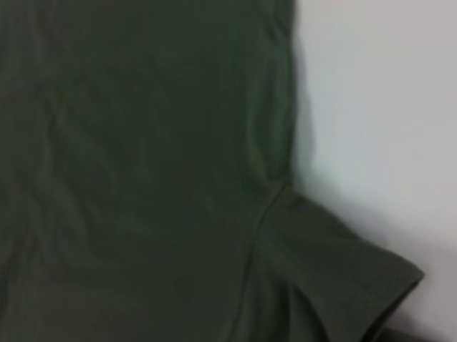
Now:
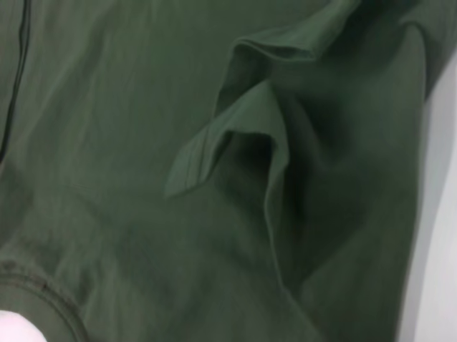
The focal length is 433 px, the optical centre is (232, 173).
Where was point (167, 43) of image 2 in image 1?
[64, 280]
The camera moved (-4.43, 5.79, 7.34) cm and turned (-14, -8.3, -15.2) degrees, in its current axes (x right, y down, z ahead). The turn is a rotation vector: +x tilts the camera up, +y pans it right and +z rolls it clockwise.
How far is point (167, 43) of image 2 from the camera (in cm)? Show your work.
Match in image 1: (64, 280)
Lens distortion: small
Without the rotation = (64, 280) rotated by (14, 8.3, 15.2) degrees = (128, 134)
Disparity in y = 134 − 43 = 91 px
Pixels from centre = 134 − 173 = -39 px
Depth = (focal length × move down − pixels from centre × move ahead) ÷ disparity = (433 × 5.79 − (-39) × 7.34) ÷ 91 = (2507.07 − (-286.26)) ÷ 91 = 2793.33 ÷ 91 = 30.7 cm
